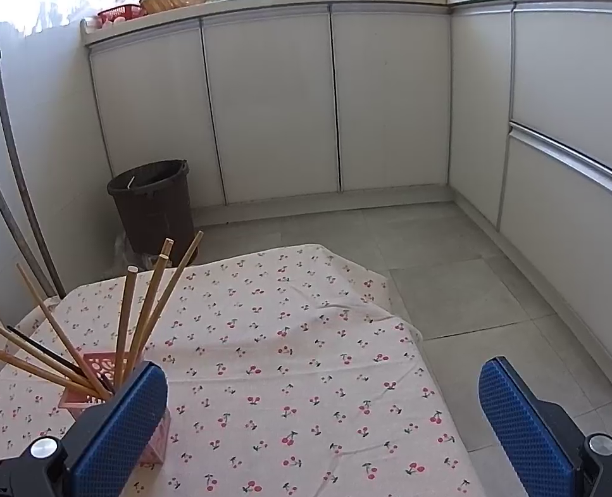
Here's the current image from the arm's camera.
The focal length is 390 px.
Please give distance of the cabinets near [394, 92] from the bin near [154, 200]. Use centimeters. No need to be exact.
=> Straight line: 82 cm.
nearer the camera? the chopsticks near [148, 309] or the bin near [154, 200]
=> Closer: the chopsticks
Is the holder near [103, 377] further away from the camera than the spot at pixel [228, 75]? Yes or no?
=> no
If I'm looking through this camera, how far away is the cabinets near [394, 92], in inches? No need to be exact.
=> 47 in or so.
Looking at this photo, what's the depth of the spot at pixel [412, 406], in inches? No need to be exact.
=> I'd estimate 15 in.
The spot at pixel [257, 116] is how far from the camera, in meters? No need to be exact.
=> 1.20 m.
